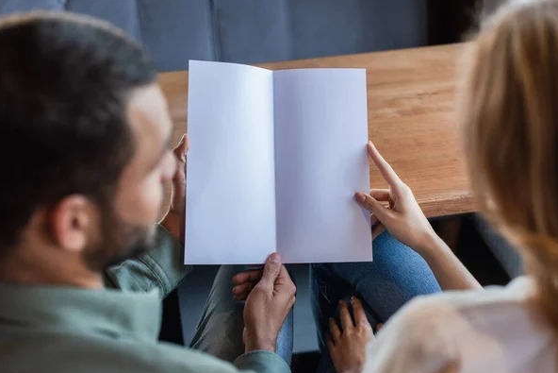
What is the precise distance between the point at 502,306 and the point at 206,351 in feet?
1.54

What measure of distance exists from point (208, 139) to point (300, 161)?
135 mm

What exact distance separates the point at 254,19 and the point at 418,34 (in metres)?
0.49

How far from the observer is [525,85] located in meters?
0.43

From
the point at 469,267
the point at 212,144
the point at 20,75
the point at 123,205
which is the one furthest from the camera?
the point at 469,267

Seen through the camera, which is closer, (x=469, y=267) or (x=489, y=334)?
(x=489, y=334)

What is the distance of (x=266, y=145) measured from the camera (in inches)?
31.8

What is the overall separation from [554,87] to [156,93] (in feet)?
1.11

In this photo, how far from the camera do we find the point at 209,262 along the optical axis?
2.66 feet

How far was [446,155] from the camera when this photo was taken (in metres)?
0.92

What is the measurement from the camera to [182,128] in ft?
3.18

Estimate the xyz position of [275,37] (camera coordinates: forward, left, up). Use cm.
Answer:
(160, 1, 42)

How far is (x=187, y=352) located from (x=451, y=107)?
70cm

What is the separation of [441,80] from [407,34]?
64 cm

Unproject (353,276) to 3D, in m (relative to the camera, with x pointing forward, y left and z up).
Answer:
(0.92, -0.12, -0.15)

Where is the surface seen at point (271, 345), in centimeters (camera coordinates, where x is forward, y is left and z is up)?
(78, 1, -22)

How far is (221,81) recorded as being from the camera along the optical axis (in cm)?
81

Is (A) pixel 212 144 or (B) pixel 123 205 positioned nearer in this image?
(B) pixel 123 205

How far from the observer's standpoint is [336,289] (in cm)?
95

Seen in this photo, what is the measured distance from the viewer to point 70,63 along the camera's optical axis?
0.43 metres

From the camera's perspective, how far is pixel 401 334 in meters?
0.50

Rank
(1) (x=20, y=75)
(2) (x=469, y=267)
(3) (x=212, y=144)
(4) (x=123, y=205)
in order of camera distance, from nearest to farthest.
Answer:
(1) (x=20, y=75) < (4) (x=123, y=205) < (3) (x=212, y=144) < (2) (x=469, y=267)
